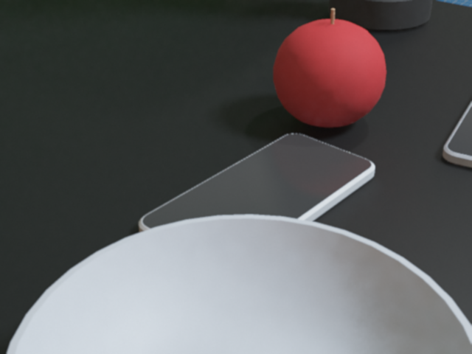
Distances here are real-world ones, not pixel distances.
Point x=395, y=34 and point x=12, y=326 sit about 18.6 in from each other.
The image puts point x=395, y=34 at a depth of 26.2 in.
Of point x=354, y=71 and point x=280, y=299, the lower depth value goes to point x=280, y=299.
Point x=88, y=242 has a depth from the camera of 15.2 in.
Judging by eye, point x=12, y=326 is 13.0 in from the camera.
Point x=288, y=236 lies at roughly 12.9 in from the camera.
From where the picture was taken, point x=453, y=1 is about 135.3 in away.
